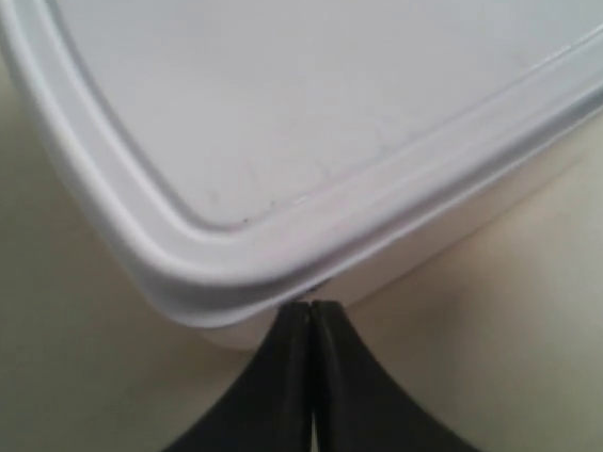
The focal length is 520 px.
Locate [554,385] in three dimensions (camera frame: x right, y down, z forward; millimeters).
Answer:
(73, 46, 154)

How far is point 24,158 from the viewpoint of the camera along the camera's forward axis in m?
0.191

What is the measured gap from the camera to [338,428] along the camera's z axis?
0.071 meters

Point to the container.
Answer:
(318,108)

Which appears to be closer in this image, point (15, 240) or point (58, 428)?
point (58, 428)

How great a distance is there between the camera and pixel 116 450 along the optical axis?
0.146m

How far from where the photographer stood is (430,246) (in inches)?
6.86

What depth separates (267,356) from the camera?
0.092 m

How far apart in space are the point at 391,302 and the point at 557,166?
83mm

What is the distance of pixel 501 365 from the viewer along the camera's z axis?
0.157 meters

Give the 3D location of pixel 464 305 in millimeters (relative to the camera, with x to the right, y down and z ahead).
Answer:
(51, 25, 166)

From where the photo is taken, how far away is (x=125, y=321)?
0.533 feet

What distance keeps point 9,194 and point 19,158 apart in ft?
0.051

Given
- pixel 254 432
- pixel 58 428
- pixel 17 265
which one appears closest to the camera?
pixel 254 432

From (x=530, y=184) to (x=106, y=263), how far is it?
5.82 inches

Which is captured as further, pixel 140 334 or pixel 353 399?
pixel 140 334

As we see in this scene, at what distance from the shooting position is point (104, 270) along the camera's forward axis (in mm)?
171

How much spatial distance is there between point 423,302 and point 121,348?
0.303ft
